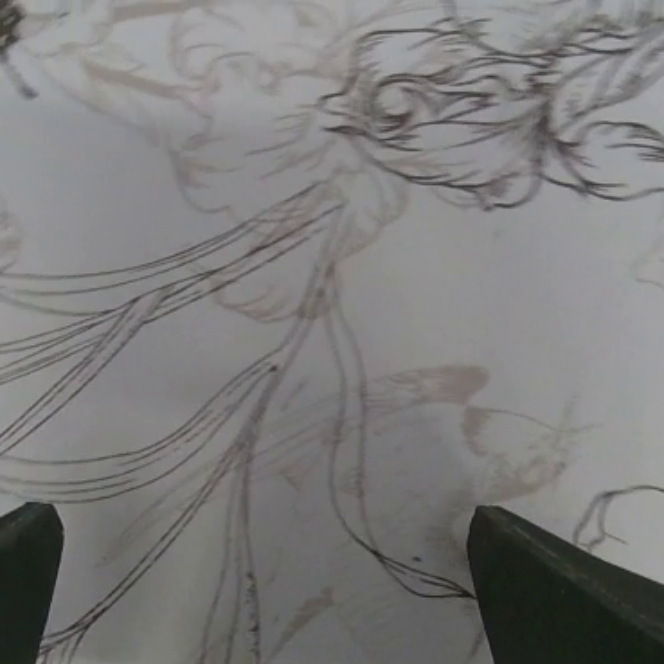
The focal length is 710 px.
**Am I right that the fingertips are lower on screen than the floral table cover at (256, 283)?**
Yes.

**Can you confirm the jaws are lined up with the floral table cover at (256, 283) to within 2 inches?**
Yes.

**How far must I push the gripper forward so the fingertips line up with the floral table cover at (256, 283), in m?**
Something like 0.049 metres.

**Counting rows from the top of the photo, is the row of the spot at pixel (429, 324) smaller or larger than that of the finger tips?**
The row number is smaller for the spot at pixel (429, 324).

